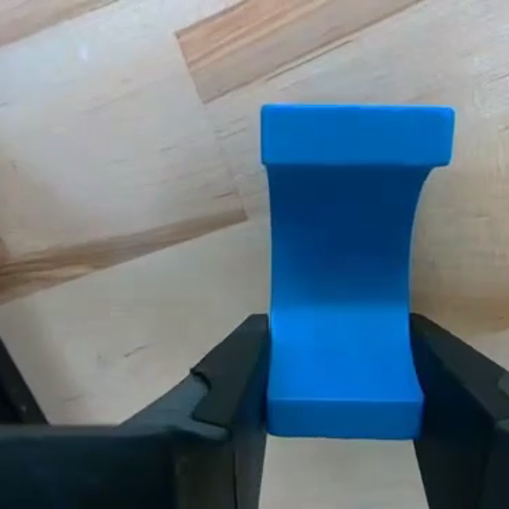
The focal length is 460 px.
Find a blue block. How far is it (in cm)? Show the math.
Pixel: (352, 156)
Endpoints: (354, 437), (357, 106)
Apparent size = √((357 − 354)² + (437 − 106)²) = 331 px
True size ≈ 6.2 cm
Depth = focal length × true size / apparent size = 460 × 6.2 / 331 = 8.6 cm
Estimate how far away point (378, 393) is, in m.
0.088
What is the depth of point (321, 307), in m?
0.097
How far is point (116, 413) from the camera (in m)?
0.127
